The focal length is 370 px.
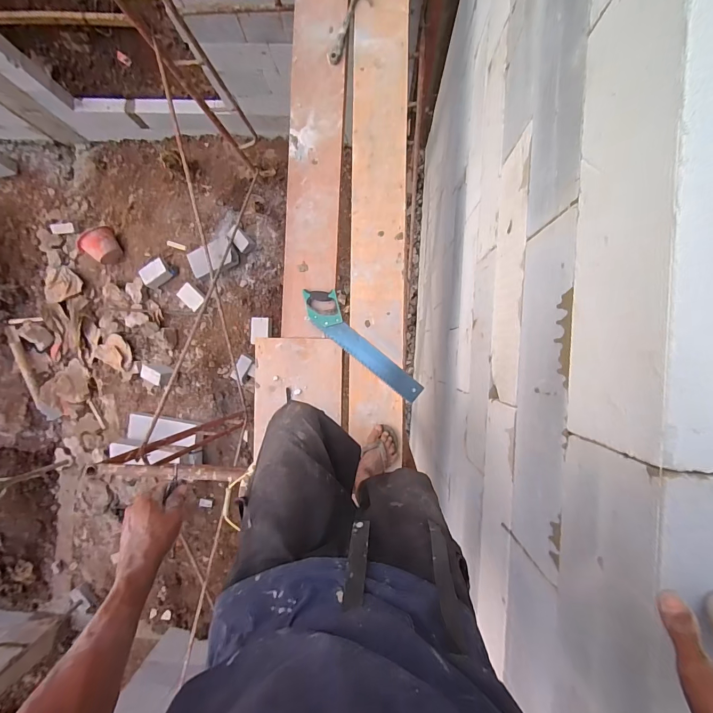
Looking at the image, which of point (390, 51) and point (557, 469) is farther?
point (390, 51)

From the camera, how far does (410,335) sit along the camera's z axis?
2579 mm

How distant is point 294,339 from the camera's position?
1215 millimetres

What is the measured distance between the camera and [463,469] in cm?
113.9

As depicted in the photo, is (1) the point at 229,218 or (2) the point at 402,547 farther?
(1) the point at 229,218

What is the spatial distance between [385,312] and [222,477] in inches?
31.91

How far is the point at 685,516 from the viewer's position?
14.40 inches

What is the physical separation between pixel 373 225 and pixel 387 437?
67.0 centimetres

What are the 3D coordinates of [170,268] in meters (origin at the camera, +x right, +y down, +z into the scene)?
(-1.211, -0.573, 2.438)

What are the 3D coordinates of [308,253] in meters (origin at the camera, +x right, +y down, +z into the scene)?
(-0.155, -0.331, 1.204)

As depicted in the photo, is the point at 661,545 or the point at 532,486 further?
the point at 532,486

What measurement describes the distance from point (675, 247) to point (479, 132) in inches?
38.13

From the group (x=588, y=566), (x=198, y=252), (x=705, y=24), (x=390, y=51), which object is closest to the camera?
(x=705, y=24)

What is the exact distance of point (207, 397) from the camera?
252.6 cm

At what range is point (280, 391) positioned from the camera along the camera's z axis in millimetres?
1219

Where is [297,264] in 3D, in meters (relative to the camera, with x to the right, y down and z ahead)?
(-0.191, -0.297, 1.205)

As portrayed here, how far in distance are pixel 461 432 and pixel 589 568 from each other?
0.707 metres

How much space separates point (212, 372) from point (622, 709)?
250.5 centimetres

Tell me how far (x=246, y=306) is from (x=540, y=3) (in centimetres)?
214.9

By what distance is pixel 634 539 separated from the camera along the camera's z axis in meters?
0.401

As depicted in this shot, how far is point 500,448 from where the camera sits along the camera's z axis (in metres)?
0.828

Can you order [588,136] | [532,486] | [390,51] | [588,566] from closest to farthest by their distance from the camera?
[588,566], [588,136], [532,486], [390,51]

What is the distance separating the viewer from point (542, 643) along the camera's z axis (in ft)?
1.942
